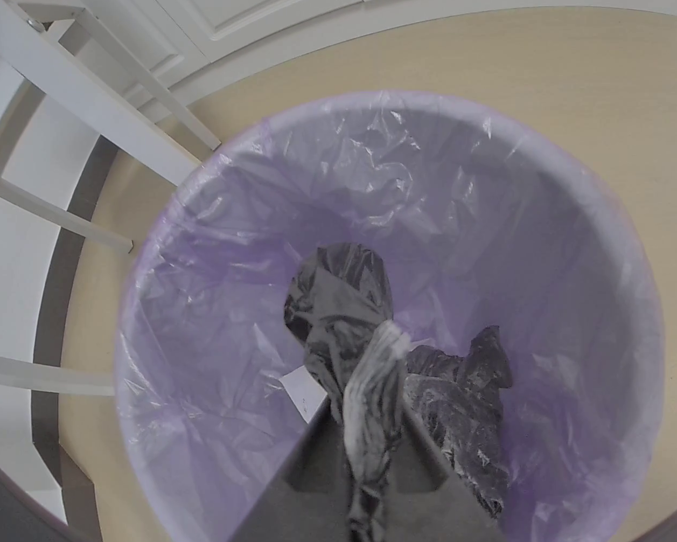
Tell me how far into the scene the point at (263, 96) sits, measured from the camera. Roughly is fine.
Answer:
0.56 m
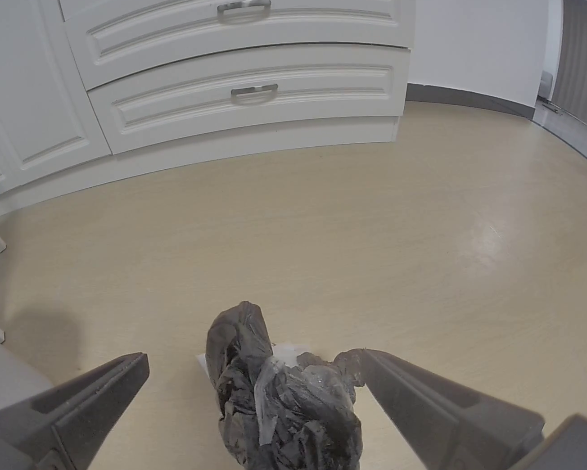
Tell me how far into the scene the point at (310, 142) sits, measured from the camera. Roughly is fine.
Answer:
0.62 m
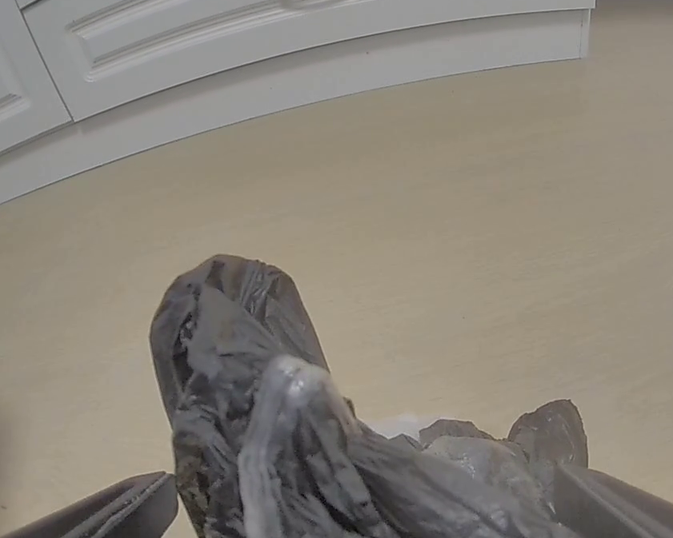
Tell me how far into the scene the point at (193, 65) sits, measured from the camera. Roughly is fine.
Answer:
0.53 m
